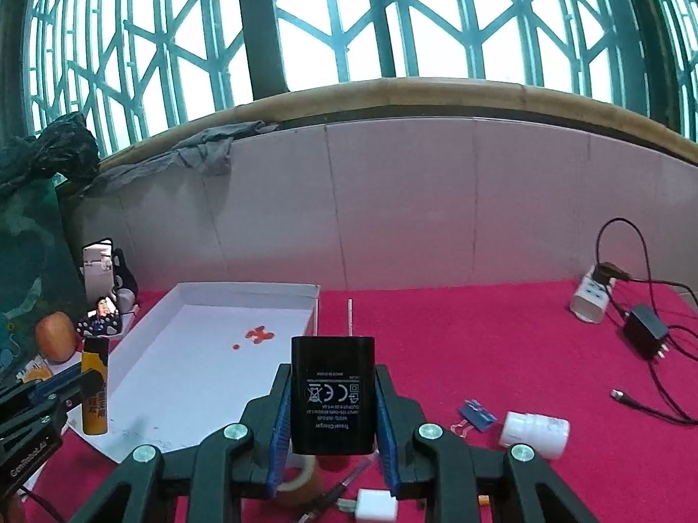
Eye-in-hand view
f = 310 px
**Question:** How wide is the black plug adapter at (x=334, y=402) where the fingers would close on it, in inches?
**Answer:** It measures about 1.1 inches.

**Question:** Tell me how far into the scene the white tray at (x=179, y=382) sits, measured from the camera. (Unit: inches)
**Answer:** It's roughly 13.5 inches from the lens.

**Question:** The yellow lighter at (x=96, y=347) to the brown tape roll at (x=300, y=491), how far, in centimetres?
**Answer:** Approximately 18.4 centimetres.

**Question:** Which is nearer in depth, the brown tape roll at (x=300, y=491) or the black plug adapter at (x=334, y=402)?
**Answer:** The closer one is the black plug adapter.

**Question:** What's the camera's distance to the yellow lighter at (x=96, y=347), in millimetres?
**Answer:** It's about 180 millimetres away.

